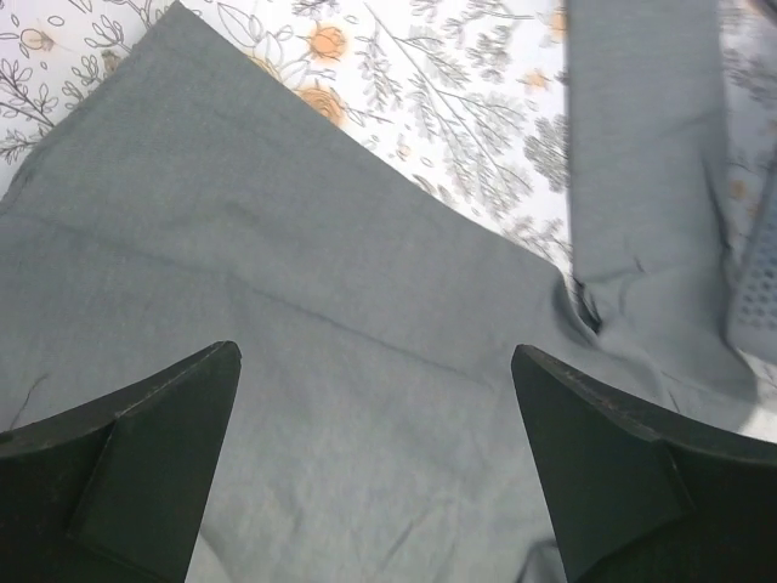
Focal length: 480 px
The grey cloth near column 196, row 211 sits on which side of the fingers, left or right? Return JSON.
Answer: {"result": "left"}
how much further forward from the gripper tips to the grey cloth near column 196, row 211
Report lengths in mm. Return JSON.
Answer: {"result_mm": 114}
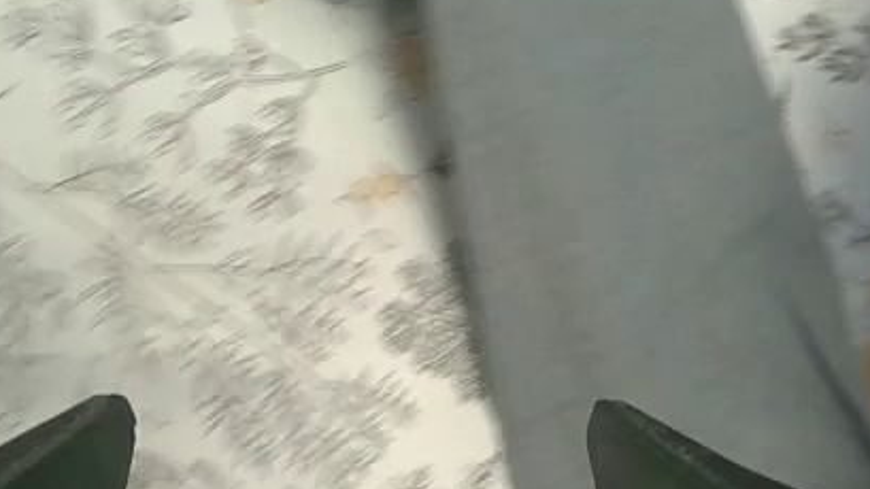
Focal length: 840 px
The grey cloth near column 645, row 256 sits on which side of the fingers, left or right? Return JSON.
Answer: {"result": "right"}
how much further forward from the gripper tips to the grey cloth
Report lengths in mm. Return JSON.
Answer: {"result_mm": 127}
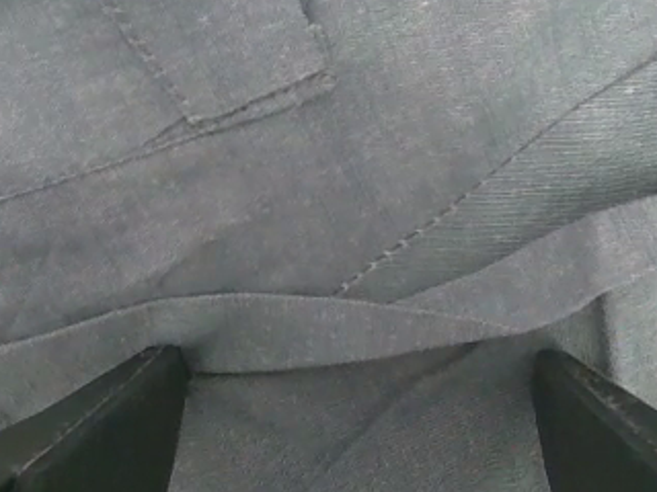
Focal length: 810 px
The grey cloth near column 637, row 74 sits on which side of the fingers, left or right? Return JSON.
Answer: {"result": "right"}
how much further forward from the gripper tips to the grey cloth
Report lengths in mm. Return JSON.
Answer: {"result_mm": 32}
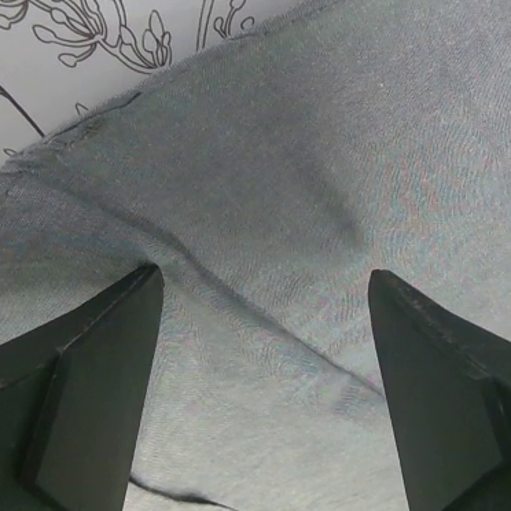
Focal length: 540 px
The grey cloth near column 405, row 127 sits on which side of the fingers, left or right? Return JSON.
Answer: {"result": "right"}
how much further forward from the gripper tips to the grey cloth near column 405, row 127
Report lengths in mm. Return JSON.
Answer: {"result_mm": 23}
